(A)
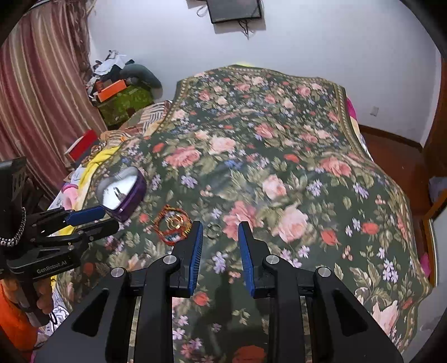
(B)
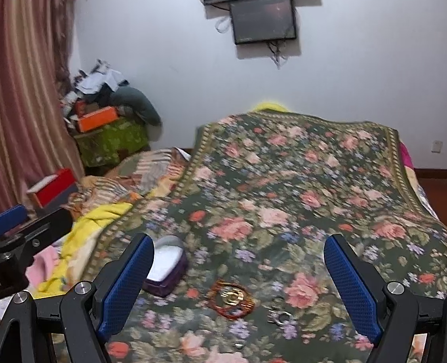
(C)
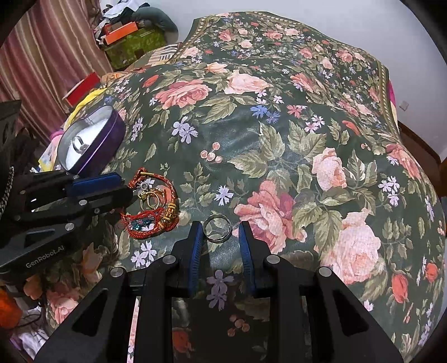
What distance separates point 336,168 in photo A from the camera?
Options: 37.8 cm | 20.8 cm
20.8 cm
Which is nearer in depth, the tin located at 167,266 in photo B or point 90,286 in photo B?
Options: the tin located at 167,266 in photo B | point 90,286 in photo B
point 90,286 in photo B
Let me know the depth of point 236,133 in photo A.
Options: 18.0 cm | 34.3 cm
34.3 cm
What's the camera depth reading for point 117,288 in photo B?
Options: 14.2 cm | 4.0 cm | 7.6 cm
7.6 cm
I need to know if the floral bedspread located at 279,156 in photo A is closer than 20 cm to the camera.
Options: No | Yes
No
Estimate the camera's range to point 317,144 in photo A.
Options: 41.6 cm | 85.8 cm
41.6 cm
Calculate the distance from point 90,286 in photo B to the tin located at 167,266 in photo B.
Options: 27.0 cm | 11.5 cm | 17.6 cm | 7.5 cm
27.0 cm
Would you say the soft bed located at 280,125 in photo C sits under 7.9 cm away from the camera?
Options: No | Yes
No
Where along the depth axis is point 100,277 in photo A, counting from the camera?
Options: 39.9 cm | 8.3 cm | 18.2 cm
18.2 cm
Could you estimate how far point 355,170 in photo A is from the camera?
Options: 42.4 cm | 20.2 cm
20.2 cm
